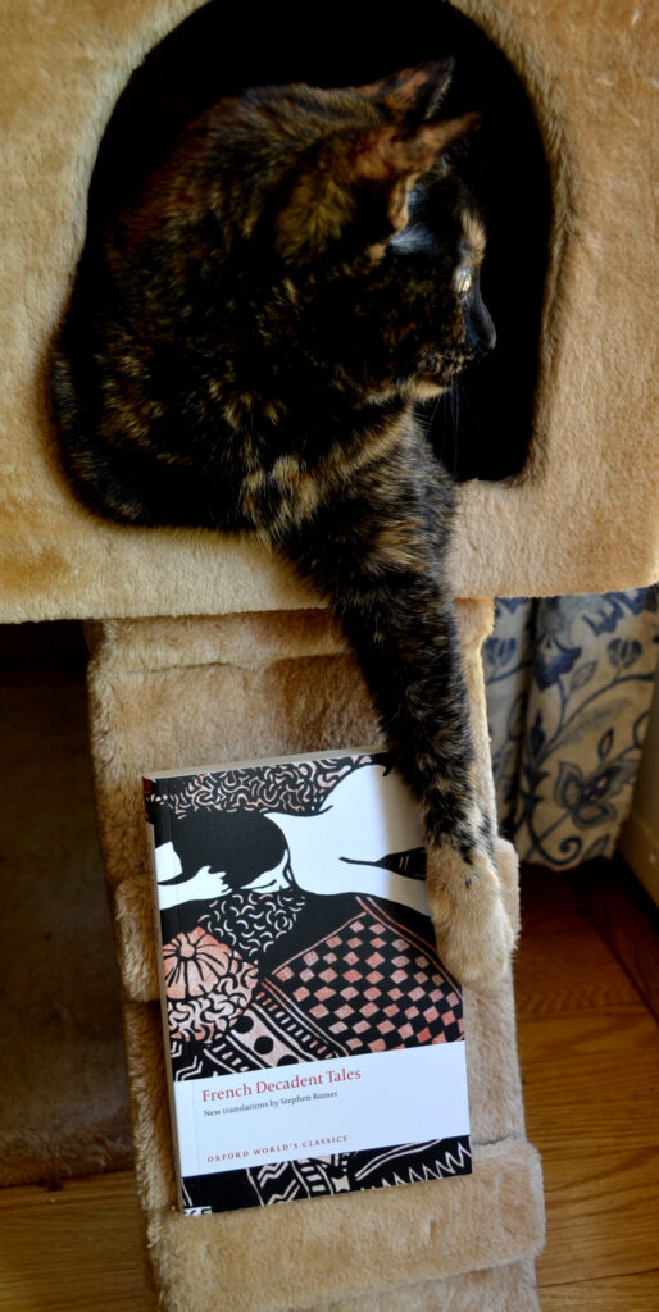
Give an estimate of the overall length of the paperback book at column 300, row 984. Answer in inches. That's around 7.8 in.
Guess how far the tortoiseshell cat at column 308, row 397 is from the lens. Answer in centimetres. Around 62.2 cm.
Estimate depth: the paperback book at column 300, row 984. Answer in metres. Roughly 0.678 m.
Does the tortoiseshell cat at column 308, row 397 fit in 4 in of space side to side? no
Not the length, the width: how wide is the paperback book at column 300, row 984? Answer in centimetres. It's about 12.6 cm across.
